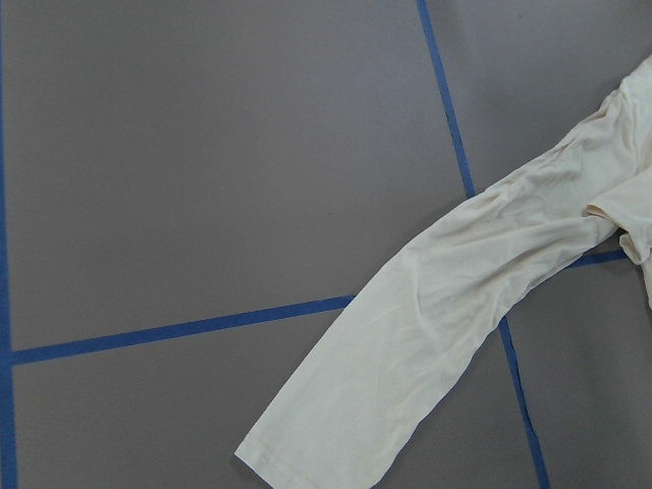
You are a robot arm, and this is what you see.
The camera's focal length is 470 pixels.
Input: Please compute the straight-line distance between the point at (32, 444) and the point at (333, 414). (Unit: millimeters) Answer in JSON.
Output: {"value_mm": 215}
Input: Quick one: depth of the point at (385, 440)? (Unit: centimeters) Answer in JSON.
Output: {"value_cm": 37.7}
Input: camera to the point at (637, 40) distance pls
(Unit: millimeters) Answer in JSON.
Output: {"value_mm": 563}
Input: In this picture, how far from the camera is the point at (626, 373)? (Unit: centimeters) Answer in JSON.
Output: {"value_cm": 45.0}
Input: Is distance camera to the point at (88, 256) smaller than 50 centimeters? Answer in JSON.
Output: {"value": true}
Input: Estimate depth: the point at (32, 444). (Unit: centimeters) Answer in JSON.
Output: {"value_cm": 32.6}
